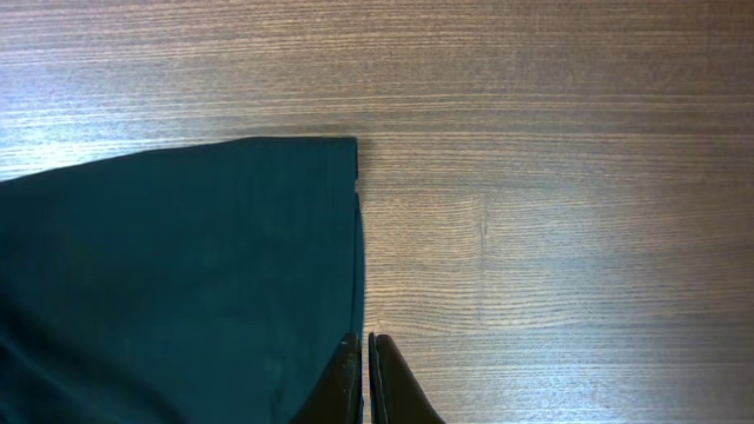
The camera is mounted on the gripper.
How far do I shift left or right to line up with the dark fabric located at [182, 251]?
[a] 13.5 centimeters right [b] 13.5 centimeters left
b
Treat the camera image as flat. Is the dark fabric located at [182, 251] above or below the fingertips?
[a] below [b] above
b
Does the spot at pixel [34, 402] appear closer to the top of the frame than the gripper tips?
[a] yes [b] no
b
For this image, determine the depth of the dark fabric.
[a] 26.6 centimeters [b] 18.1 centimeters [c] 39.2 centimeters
a
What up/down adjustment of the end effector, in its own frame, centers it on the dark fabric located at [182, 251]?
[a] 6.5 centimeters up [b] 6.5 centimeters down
b
